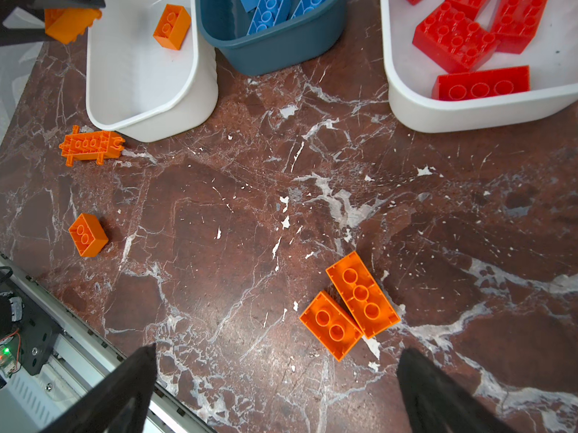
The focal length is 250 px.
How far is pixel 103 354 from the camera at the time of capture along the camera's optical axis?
30.9cm

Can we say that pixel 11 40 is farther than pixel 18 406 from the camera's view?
No

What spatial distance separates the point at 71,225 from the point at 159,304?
0.204 m

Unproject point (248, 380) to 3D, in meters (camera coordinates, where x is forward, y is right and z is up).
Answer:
(0.255, -0.043, -0.160)

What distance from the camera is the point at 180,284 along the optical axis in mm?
292

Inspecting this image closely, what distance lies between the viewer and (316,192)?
0.267 metres

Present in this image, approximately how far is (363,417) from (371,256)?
0.134m

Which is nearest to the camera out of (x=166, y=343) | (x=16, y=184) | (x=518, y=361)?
(x=518, y=361)

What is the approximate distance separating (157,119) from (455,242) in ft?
1.074

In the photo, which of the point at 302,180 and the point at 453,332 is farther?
the point at 302,180

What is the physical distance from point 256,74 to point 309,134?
10.0 centimetres

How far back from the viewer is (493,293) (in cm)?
21.6

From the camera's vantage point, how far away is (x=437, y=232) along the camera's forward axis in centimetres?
23.3

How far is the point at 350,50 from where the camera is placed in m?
0.283

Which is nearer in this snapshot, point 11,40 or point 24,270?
point 11,40

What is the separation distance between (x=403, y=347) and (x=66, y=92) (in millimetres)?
610

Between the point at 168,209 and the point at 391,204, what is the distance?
0.870ft

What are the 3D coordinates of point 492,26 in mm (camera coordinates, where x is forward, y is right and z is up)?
(245, 189, 167)

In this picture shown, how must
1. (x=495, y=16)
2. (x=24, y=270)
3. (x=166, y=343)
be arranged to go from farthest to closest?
(x=24, y=270), (x=166, y=343), (x=495, y=16)

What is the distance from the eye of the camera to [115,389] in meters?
0.068

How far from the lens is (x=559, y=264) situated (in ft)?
0.685

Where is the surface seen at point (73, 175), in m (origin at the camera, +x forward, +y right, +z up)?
(0.373, -0.344, 0.062)

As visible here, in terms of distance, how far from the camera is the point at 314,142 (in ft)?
0.909
